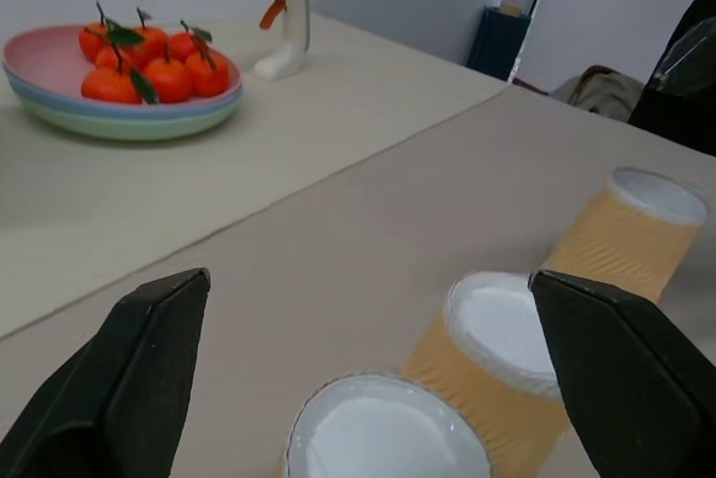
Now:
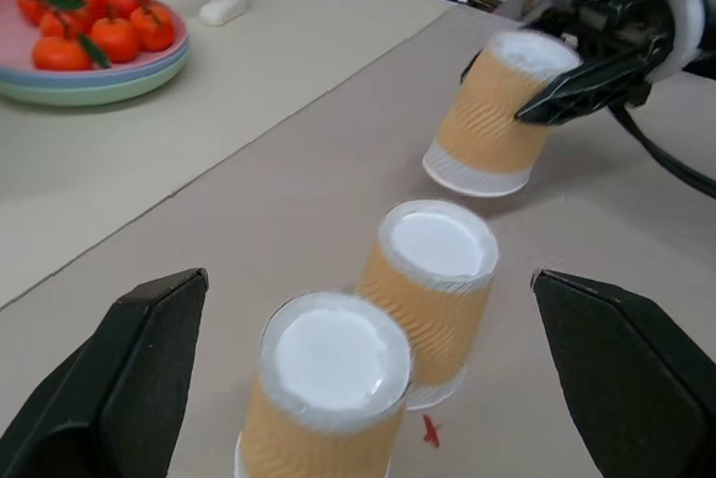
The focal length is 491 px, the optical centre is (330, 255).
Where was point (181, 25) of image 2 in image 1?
[236, 73]
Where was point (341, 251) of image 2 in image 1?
[382, 324]
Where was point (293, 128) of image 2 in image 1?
[338, 186]
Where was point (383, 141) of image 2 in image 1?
[433, 208]
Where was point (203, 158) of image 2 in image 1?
[239, 205]
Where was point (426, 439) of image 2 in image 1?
out of view
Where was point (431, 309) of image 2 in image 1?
[506, 413]
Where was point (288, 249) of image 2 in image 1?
[322, 314]
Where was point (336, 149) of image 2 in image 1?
[383, 212]
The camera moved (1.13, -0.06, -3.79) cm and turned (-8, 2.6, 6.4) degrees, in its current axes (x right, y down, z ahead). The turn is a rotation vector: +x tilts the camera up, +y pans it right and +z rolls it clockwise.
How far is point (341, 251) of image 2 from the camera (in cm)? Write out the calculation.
Same point in image 1: (382, 324)
Lens distortion: small
Without the rotation = (382, 324) rotated by (8, -2.6, -6.4) degrees = (363, 250)
Disparity in x = 363 - 341 = 22 px
Pixels from centre = 363 - 330 = 33 px
Depth = (focal length * move right - pixels from centre * move ahead) / disparity = (491 * 1.13 - 33 * (-3.79)) / 22 = (554.83 - (-125.07)) / 22 = 679.9 / 22 = 30.9 cm
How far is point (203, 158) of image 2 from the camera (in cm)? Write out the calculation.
Same point in image 1: (239, 205)
Lens distortion: small
Without the rotation = (239, 205) rotated by (8, -2.6, -6.4) degrees = (204, 146)
Disparity in y = 146 - 158 = -12 px
Pixels from centre = 146 - 255 = -109 px
Depth = (focal length * move down - pixels from centre * move ahead) / disparity = (491 * (-0.06) - (-109) * (-3.79)) / (-12) = (-29.46 - 413.11) / (-12) = -442.57 / (-12) = 36.9 cm
